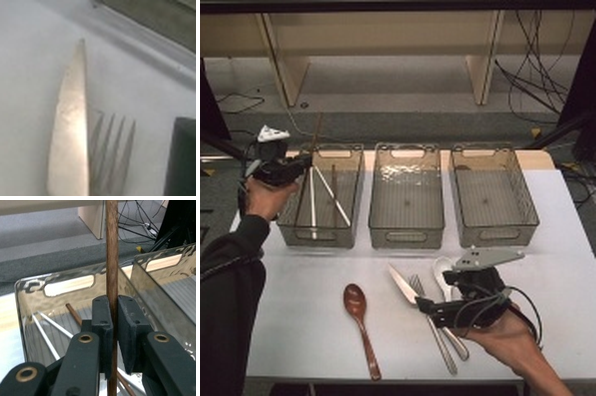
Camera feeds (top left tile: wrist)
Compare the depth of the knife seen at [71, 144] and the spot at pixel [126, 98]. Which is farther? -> spot at pixel [126, 98]
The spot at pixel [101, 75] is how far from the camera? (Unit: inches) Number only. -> 11.0
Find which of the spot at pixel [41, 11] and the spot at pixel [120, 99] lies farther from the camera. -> spot at pixel [41, 11]
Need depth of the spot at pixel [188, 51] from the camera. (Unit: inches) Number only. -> 11.4
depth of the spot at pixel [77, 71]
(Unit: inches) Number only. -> 10.0
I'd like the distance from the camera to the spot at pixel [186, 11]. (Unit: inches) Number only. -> 10.5
